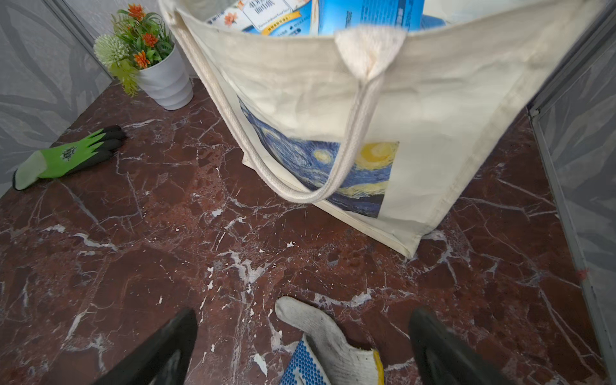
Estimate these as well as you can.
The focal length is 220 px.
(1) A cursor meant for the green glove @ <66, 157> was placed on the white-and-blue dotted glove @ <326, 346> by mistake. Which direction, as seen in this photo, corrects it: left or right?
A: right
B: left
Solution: B
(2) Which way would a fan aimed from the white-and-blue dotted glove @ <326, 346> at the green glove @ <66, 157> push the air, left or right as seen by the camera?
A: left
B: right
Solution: A
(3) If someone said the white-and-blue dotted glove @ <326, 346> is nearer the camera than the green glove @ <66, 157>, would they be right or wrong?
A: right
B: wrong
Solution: A
